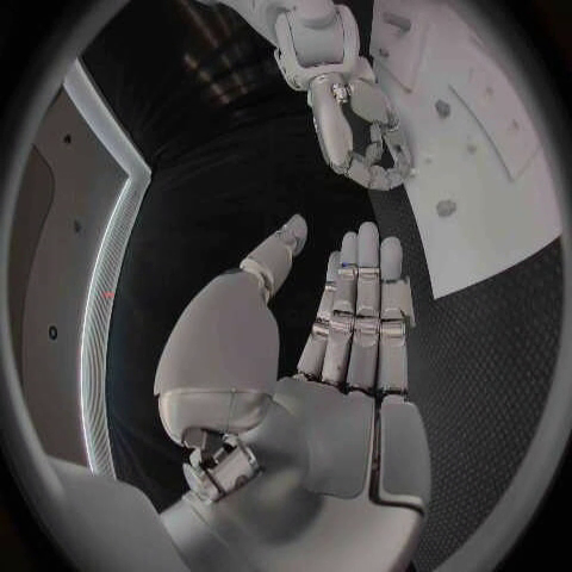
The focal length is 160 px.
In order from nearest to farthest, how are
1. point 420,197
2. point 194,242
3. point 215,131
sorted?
point 420,197, point 194,242, point 215,131

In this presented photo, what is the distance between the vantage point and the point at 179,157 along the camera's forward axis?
45.79 inches

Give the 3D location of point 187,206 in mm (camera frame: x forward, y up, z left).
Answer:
(945, 438, 695)

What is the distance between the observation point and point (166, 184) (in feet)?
3.526

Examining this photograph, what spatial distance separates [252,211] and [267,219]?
11.1 centimetres

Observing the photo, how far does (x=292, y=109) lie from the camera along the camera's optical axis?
105.7 centimetres

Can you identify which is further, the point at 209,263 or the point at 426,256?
the point at 209,263

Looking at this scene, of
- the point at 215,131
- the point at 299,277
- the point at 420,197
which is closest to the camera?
the point at 420,197

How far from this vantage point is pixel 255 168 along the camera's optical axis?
0.973 metres

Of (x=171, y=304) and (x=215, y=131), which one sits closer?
(x=171, y=304)

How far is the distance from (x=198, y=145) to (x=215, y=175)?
54.4cm

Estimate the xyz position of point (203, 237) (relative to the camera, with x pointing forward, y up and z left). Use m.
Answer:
(0.845, 0.222, 0.491)

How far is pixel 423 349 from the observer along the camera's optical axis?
210mm

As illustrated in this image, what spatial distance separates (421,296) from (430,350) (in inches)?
2.94

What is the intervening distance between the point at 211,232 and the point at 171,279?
322 mm

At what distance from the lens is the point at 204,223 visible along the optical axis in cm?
87.6

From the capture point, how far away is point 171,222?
3.038ft

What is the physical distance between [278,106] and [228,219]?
1.015 m

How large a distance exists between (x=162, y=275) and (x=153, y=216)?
0.542 metres

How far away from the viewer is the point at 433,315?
0.189 metres

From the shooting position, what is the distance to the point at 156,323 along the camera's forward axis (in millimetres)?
717

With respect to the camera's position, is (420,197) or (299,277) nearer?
(420,197)

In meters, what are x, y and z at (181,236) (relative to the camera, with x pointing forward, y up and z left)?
(0.870, 0.247, 0.667)
